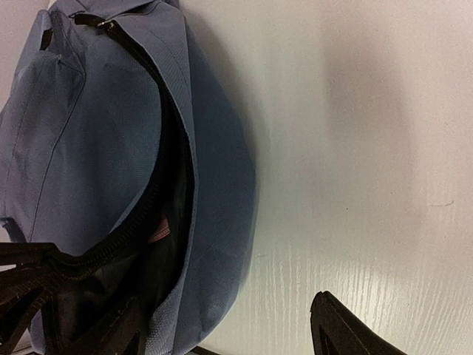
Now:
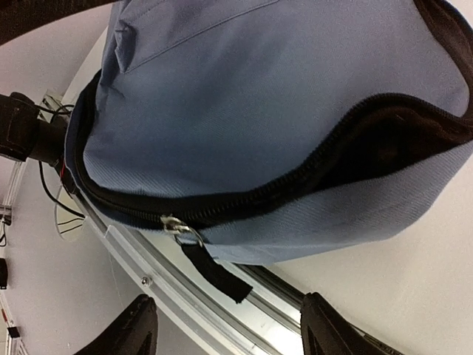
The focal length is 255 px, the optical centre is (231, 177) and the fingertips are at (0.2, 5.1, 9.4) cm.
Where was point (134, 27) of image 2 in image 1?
[9, 217]
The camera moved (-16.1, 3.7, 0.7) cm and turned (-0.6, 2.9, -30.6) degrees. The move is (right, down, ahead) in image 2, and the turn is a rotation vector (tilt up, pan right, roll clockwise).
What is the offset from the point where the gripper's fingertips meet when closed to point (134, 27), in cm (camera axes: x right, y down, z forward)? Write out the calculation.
Match in image 1: (9, 217)
Lens distortion: too large to triangulate
Estimated depth ≈ 18.9 cm
Right of the camera ≈ -8.6 cm
Down from the camera ≈ -13.4 cm
Offset = (right, down, depth) − fingertips = (-8.6, -13.4, 18.9) − (0.2, 5.1, 9.4) = (-8.8, -18.5, 9.5) cm
Between the fingers? no
